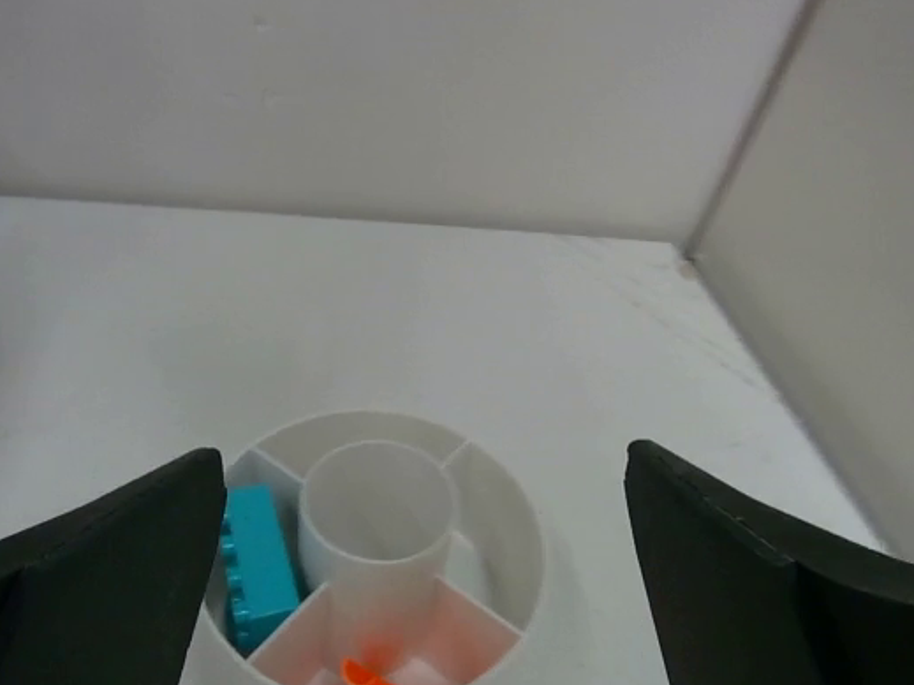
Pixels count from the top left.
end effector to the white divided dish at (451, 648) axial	1.8 centimeters.
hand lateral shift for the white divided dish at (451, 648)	0.6 centimeters to the right.
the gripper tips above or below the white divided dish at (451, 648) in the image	Above.
